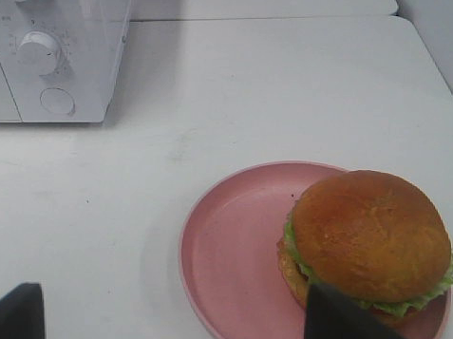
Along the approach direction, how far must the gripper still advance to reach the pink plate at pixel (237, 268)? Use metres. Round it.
0.25

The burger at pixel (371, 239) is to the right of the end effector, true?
Yes

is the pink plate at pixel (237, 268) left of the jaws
No

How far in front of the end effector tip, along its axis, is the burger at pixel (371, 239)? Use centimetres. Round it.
17

